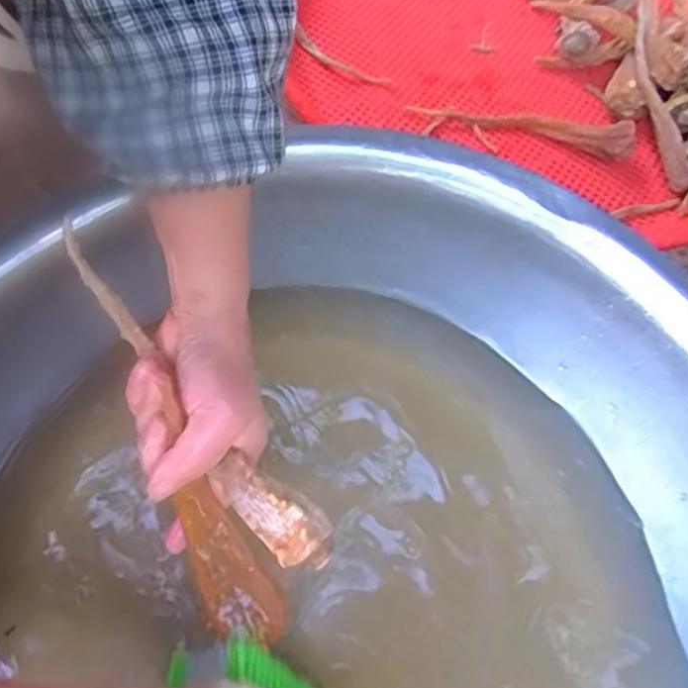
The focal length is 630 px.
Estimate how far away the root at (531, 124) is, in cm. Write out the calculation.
Opposite edges: (426, 127), (636, 139)
True span ≈ 19.0 cm
Apparent span = √((636 − 426)² + (139 − 127)²) = 210 px
Distance = focal length × true span ÷ apparent span = 630 × 19.0 ÷ 210 = 57.0 cm
